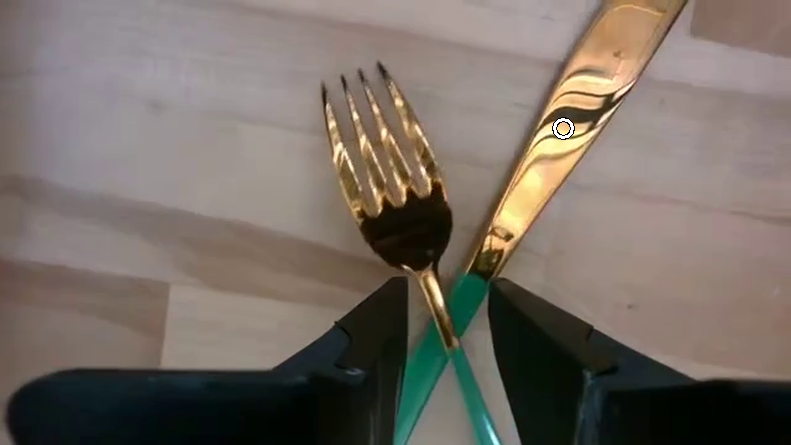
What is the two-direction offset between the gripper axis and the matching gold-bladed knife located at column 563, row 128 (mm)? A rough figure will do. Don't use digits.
Right: thirty-four millimetres, up: forty-three millimetres.
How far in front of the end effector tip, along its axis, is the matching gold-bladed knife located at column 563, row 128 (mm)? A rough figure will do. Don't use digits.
Thirteen millimetres.
